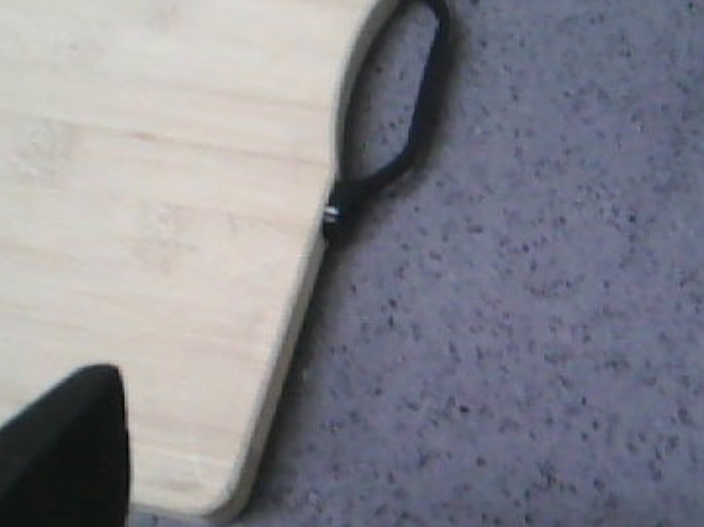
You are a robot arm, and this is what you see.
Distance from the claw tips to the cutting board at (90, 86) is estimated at 21 cm.
